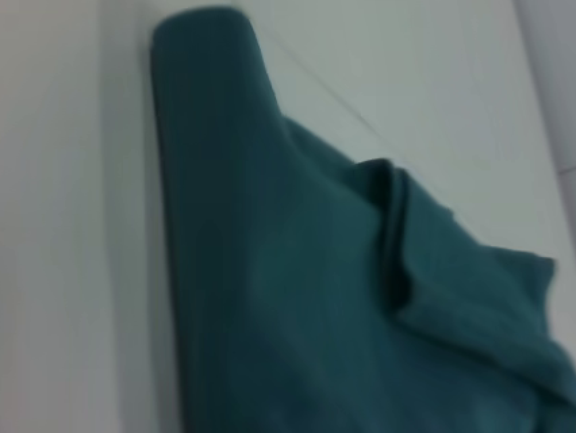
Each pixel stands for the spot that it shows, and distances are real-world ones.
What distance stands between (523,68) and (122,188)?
769 millimetres

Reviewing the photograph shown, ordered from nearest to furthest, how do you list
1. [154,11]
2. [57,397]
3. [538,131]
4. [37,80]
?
[57,397] < [37,80] < [154,11] < [538,131]

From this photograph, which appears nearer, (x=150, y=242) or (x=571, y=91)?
(x=150, y=242)

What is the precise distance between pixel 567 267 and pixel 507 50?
243 millimetres

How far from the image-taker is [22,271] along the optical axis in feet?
0.697

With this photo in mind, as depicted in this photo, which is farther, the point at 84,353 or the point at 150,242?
the point at 150,242

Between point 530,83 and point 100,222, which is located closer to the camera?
point 100,222

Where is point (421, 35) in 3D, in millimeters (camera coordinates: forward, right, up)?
(625, 98, 134)

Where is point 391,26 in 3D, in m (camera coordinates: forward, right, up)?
(0.569, 0.069, 0.128)

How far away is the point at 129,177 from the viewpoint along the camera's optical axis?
26.6 centimetres

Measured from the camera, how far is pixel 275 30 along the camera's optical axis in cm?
40.4

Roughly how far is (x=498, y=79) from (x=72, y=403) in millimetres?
674

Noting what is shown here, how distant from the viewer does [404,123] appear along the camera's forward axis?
52.8cm

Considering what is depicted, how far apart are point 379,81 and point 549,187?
0.402 m

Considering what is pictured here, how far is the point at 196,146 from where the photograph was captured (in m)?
0.281

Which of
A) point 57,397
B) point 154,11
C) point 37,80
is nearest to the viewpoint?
point 57,397

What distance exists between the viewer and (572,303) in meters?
0.771

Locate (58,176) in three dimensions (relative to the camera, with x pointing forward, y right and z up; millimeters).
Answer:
(237, -67, 12)

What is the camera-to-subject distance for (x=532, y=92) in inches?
37.24

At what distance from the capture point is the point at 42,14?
0.256 meters

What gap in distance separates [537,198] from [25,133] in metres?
0.635

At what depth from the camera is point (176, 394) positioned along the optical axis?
0.251m

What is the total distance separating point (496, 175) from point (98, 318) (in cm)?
51.2
